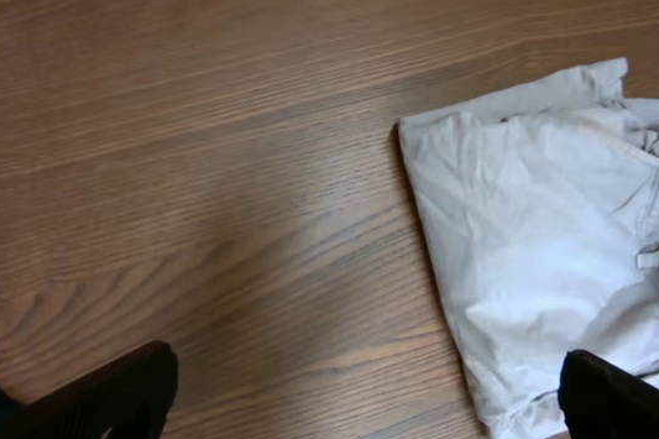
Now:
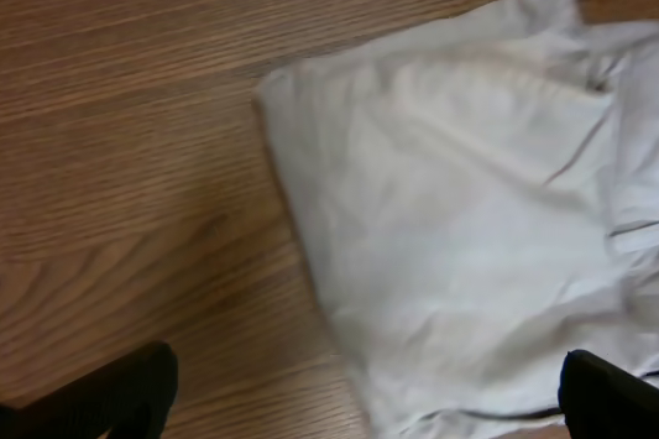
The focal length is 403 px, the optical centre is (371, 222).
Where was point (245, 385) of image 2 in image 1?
[248, 389]
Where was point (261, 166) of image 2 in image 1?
[263, 199]
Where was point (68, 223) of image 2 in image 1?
[101, 248]
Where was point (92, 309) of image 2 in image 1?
[118, 323]
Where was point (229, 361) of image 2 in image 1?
[234, 368]
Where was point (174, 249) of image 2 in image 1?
[190, 270]
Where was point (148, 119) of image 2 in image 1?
[171, 162]
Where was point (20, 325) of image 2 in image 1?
[56, 337]
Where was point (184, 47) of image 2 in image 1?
[202, 104]
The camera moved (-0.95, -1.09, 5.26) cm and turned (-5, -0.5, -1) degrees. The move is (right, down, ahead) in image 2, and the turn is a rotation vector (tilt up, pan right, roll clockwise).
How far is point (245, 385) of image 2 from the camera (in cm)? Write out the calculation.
Same point in image 1: (248, 389)
Lens distortion: small
Corrected for the turn = (248, 389) rotated by (5, 0.5, 1) degrees = (253, 347)
Parallax in y = 347 − 385 = -38 px
Pixels from centre = 347 − 222 = 125 px
Depth = (focal length × move down − pixels from centre × move ahead) ÷ parallax = (403 × (-1.09) − 125 × 5.26) ÷ (-38) = (-439.27 − 657.5) ÷ (-38) = -1096.77 ÷ (-38) = 28.9 cm
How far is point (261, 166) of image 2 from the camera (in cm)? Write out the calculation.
Same point in image 1: (263, 199)
Lens distortion: small
Corrected for the turn = (263, 199) rotated by (5, 0.5, 1) degrees = (267, 162)
Parallax in x = 267 − 261 = 6 px, too small to triangulate
Depth ≈ 27.8 cm
